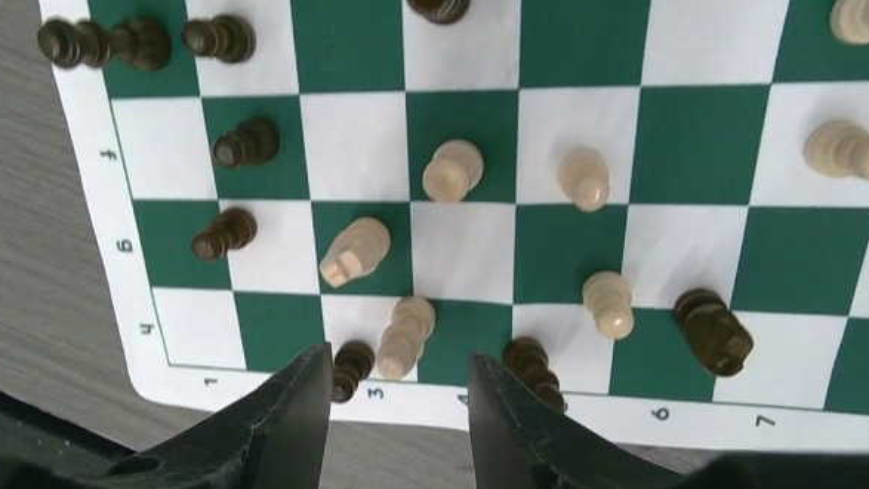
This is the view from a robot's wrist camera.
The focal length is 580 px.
Query: To blur out the dark pawn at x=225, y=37 for privacy, which half of the image can stay sharp, right or left?
[1] right
[2] left
Result: [1]
Query: From the camera's view, which side of the gripper is the dark pawn on, left or right?
[1] left
[2] right
Result: [1]
